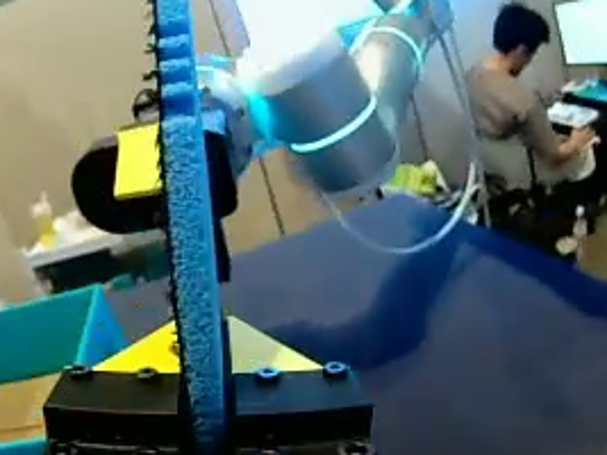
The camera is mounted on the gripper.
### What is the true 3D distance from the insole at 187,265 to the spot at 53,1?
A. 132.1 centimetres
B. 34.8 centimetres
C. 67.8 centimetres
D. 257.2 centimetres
D

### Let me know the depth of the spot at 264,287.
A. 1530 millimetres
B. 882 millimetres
B

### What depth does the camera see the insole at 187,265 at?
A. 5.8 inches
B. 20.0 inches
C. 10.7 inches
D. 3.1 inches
D

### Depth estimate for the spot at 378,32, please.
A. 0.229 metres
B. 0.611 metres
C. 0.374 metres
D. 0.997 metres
B

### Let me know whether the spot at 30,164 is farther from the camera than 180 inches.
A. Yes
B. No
B

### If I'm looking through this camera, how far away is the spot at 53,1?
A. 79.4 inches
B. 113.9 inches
A

